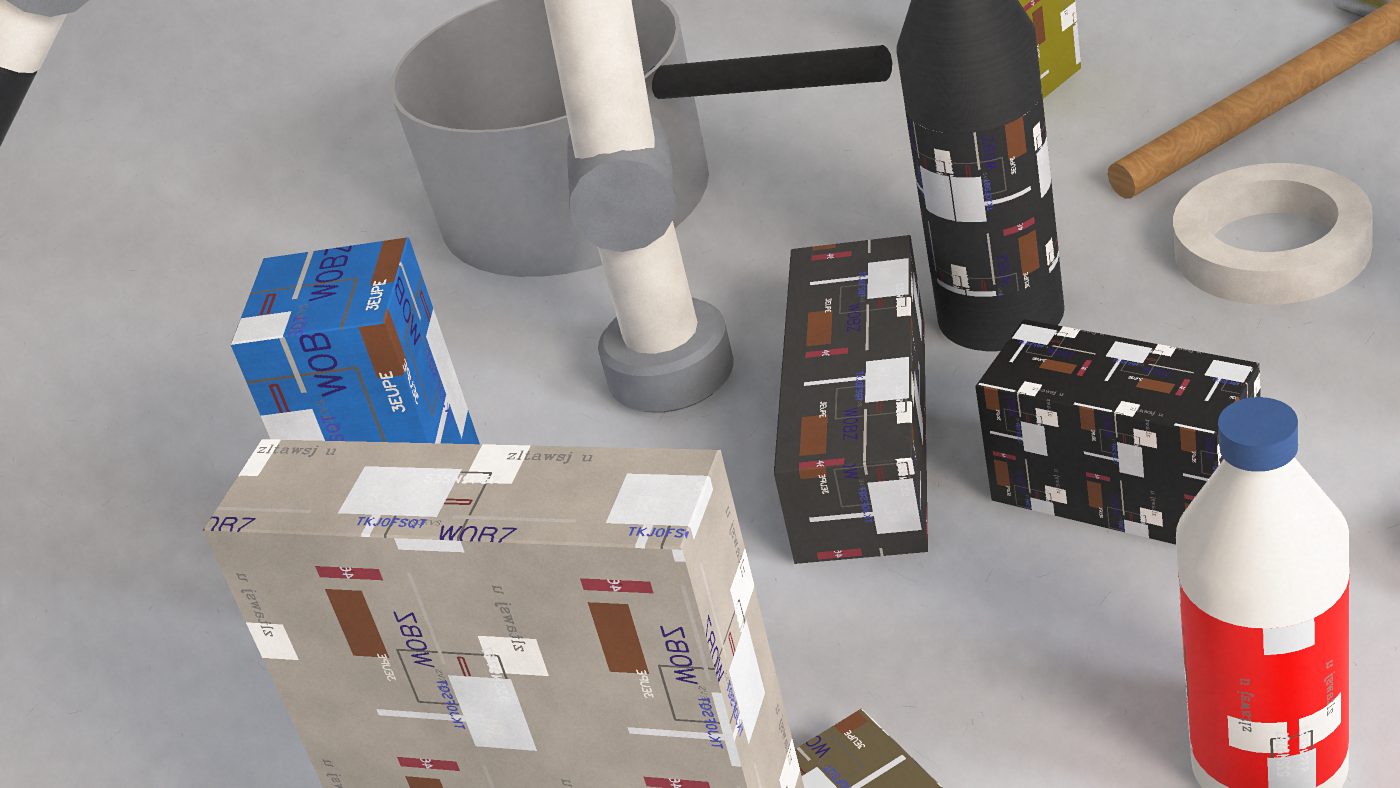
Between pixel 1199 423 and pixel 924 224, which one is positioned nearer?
pixel 1199 423

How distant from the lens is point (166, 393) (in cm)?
130.2

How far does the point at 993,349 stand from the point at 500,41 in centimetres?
46.6

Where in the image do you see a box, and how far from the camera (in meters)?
(1105, 425), 0.983 meters

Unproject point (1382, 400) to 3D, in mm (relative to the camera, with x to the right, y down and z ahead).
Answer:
(367, 4, 1064)

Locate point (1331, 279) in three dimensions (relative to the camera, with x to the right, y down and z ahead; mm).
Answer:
(364, -66, 1140)

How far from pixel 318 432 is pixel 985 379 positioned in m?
0.338

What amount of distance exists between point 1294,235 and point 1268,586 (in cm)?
46.7

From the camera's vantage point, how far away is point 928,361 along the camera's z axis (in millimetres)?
1169

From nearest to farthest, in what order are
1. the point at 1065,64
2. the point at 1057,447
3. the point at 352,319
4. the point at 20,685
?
the point at 352,319, the point at 1057,447, the point at 20,685, the point at 1065,64

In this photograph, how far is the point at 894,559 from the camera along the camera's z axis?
1.042 meters

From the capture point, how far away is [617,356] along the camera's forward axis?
46.23 inches

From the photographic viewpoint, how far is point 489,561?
2.270ft

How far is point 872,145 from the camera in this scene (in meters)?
1.372

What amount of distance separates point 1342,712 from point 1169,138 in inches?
20.17

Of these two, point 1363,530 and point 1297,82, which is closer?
point 1363,530

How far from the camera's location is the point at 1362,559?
976 millimetres

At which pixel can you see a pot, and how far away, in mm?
[525,168], 1269 mm

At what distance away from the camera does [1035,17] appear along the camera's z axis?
133.7 centimetres
